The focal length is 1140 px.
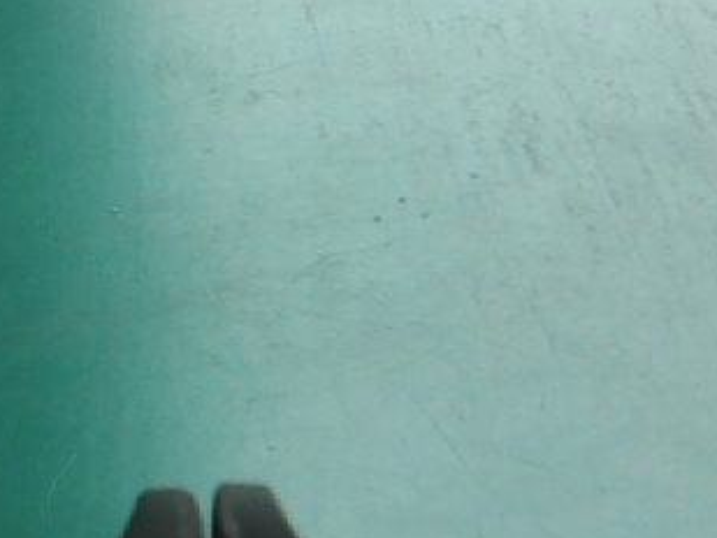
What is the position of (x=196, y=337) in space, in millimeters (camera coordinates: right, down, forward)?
(-52, 22, 369)

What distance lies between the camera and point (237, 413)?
350 mm

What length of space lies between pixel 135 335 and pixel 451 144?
5.82 inches

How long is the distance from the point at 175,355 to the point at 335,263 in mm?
67

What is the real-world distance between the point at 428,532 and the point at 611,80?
0.734ft

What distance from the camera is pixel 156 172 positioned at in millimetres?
420

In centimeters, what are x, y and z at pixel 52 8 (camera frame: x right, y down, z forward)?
(-13.2, -11.4, 48.6)

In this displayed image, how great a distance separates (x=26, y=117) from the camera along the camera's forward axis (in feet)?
1.428

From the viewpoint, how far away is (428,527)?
33.0 cm

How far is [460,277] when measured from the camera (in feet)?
1.302

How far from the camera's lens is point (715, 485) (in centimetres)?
34.9

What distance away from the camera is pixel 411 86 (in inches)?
18.34

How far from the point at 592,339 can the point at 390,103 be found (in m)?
0.131

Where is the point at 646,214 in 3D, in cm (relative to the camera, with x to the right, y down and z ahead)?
(10.0, -1.9, 42.4)

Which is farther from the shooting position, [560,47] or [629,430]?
[560,47]

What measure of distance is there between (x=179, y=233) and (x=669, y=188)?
177mm

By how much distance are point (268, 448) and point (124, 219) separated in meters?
0.109

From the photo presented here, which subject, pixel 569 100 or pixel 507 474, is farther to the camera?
pixel 569 100

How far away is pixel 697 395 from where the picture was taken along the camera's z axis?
370 mm

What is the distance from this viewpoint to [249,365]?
14.28 inches
